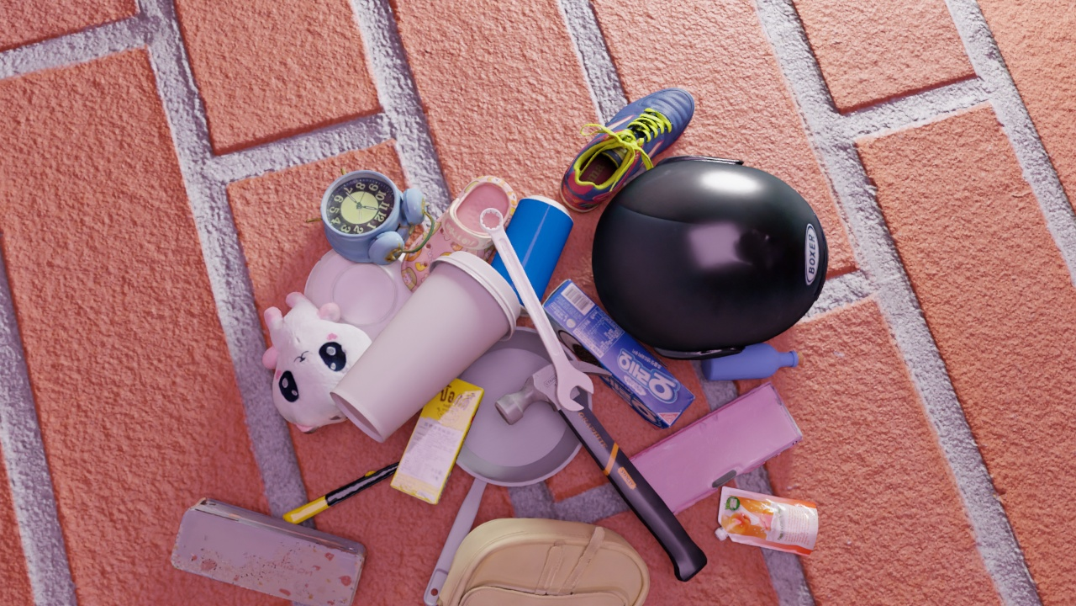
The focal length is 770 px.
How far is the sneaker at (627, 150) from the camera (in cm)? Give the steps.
Edge pixels: (560, 192), (692, 96)
Physical size parallel to the image plane ≈ 22.1 cm
Size in pixels = √((692 - 560)² + (192 - 96)²) = 163 px
Depth = focal length · physical size / size in pixels = 770 · 22.1 / 163 = 104.4 cm
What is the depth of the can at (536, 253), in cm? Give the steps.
Edge pixels: (550, 198), (510, 285)
Physical size parallel to the image plane ≈ 12.5 cm
Size in pixels = √((550 - 510)² + (285 - 198)²) = 96 px
Depth = focal length · physical size / size in pixels = 770 · 12.5 / 96 = 100.3 cm
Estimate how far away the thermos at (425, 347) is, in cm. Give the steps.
Edge pixels: (340, 409), (500, 274)
Physical size parallel to the image plane ≈ 24.4 cm
Size in pixels = √((500 - 340)² + (409 - 274)²) = 209 px
Depth = focal length · physical size / size in pixels = 770 · 24.4 / 209 = 89.9 cm
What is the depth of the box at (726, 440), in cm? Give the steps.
Edge pixels: (651, 486), (787, 409)
Physical size parallel to the image plane ≈ 20.2 cm
Size in pixels = √((787 - 651)² + (486 - 409)²) = 156 px
Depth = focal length · physical size / size in pixels = 770 · 20.2 / 156 = 99.7 cm
